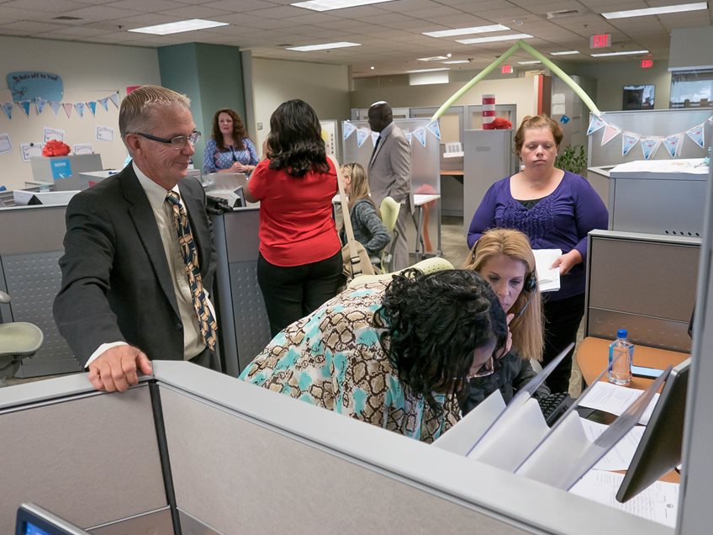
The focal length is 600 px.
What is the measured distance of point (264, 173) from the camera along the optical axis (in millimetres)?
2535

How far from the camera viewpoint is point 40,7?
17.9 ft

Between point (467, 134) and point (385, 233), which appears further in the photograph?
point (467, 134)

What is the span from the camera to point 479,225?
2.49 meters

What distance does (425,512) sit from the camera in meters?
0.59

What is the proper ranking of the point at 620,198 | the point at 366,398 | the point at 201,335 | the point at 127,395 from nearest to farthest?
1. the point at 127,395
2. the point at 366,398
3. the point at 201,335
4. the point at 620,198

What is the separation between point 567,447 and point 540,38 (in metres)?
9.95

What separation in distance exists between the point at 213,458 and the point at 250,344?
7.50ft

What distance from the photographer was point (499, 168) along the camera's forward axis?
650 centimetres

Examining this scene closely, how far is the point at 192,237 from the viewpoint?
5.67 ft

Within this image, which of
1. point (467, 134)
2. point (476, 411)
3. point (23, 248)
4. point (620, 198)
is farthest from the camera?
point (467, 134)

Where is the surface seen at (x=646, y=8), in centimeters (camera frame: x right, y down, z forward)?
(344, -307, 699)

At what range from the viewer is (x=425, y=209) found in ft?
19.5

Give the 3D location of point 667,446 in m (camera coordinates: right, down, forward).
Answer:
(0.28, 0.16, 0.54)

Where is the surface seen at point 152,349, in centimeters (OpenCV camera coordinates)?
(-55, 22, 162)

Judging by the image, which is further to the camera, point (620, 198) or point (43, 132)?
point (43, 132)

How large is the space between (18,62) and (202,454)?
7.87 m

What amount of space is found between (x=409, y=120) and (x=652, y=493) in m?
5.44

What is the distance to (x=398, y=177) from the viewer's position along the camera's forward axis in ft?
15.5

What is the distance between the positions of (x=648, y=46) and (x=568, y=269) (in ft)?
37.3

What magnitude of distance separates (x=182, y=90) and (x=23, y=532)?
8477 mm

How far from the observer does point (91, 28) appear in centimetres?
673

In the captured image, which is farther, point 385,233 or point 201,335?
point 385,233
